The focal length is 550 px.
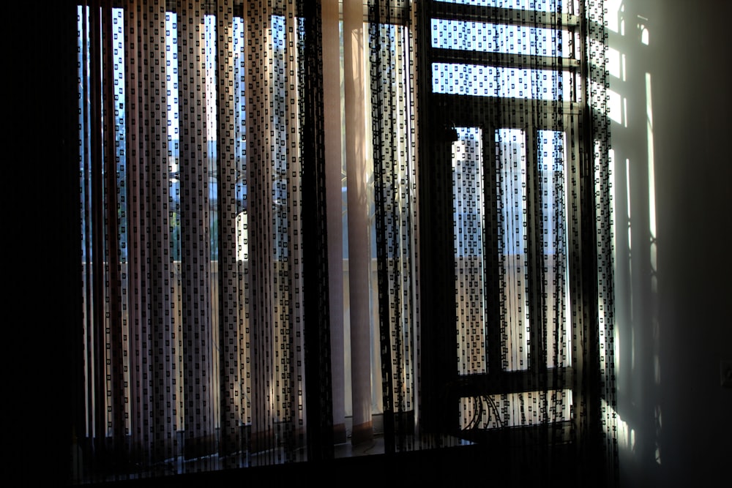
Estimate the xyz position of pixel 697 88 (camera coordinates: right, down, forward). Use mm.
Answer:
(1367, -639, 2262)

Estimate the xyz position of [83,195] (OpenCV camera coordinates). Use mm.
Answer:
(-948, -162, 1841)

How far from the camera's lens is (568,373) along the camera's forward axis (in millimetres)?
2363

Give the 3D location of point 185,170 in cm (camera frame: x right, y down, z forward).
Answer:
(-64, -26, 195)

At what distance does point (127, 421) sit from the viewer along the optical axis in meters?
1.85

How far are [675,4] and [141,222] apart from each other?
2306 millimetres

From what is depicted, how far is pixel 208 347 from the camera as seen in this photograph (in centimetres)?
193

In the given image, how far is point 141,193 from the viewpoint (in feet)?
6.23

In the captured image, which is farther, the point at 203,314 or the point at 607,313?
the point at 607,313

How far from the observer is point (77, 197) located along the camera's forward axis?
6.02 feet

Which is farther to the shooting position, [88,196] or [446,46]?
[446,46]

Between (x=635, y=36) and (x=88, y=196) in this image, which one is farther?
(x=635, y=36)

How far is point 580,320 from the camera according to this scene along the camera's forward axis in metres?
2.38

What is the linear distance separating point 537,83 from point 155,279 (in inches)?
68.1

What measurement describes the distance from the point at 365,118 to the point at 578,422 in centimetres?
157

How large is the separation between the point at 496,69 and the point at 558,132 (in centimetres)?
39

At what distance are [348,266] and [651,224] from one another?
4.31 feet

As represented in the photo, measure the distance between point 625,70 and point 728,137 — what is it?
20.8 inches

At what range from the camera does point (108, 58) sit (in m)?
1.88

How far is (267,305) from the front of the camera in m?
2.00

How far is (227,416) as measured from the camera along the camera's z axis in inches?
76.0
